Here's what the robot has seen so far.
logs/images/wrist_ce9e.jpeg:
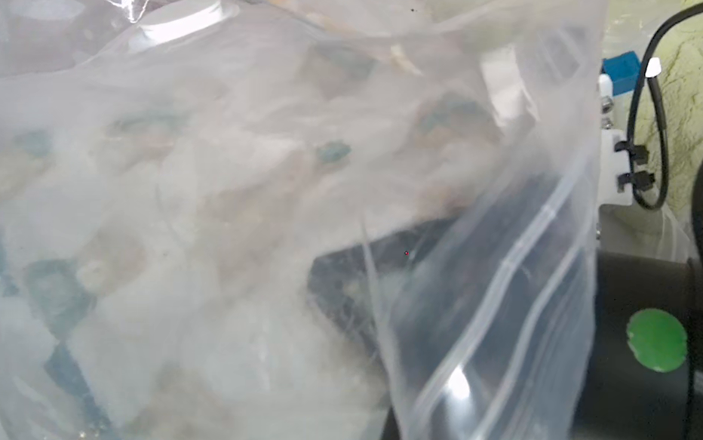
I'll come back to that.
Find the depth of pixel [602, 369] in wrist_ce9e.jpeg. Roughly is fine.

14 centimetres.

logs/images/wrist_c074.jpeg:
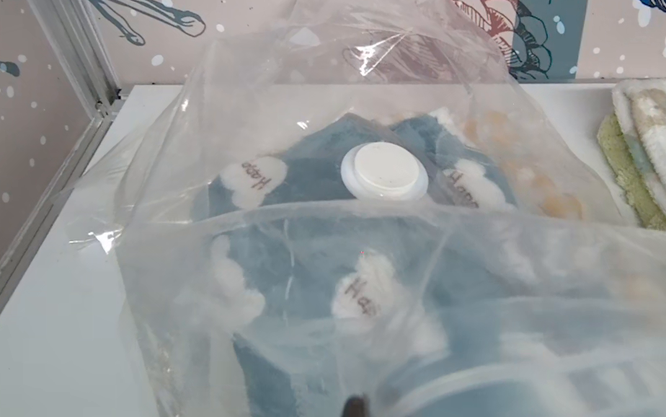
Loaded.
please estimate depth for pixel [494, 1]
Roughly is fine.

56 centimetres.

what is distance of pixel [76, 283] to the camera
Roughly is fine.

46 centimetres.

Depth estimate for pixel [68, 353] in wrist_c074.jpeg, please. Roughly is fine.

42 centimetres.

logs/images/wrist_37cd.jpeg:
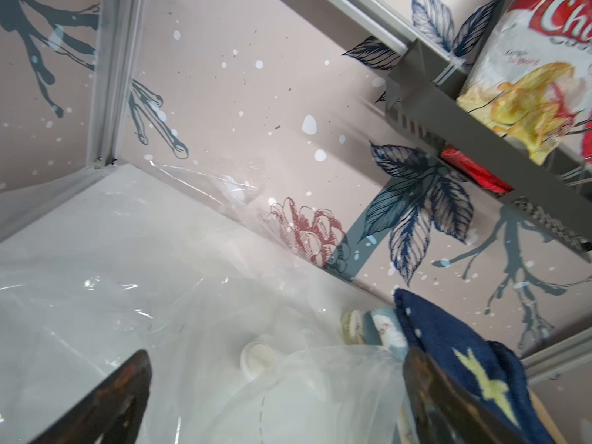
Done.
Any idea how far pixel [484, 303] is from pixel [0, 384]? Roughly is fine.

91 centimetres.

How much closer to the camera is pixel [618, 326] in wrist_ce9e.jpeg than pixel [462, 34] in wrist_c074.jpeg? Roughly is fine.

45 centimetres.

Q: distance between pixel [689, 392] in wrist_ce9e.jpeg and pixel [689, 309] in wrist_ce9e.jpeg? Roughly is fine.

2 centimetres.

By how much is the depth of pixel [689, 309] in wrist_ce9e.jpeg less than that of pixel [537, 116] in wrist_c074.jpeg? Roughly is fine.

40 centimetres.

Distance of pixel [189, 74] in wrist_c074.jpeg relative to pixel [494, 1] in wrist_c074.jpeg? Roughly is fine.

39 centimetres.

